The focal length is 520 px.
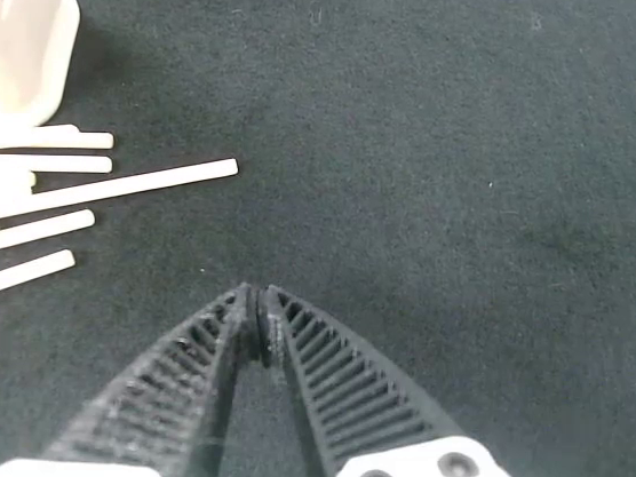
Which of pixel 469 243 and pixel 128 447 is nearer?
pixel 128 447

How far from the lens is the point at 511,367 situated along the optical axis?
17.9 centimetres

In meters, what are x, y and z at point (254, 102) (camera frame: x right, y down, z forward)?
(-0.025, -0.053, 0.202)

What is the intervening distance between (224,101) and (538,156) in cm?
12.6

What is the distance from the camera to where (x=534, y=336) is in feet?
0.605

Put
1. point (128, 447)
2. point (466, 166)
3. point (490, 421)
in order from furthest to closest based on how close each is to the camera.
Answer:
point (466, 166) > point (490, 421) > point (128, 447)

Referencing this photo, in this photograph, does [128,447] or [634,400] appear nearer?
[128,447]

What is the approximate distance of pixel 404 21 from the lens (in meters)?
0.227

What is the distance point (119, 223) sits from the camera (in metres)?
0.177

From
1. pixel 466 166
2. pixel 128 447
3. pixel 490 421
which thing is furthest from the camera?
pixel 466 166

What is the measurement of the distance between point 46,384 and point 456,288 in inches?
5.43

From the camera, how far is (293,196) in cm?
19.0

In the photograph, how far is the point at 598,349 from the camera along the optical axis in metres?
0.186

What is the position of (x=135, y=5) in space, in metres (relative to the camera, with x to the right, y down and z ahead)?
(-0.075, -0.095, 0.210)

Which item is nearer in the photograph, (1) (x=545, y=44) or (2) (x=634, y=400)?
(2) (x=634, y=400)

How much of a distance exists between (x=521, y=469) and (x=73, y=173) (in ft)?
0.585

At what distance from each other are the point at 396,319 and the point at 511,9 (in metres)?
0.156

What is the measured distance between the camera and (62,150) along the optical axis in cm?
18.3

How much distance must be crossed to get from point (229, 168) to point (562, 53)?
0.157m

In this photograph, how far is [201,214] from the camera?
0.183m

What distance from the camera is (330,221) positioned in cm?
18.9

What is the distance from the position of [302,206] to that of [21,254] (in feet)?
0.315

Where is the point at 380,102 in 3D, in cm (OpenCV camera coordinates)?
(2.5, -5.5, 21.0)
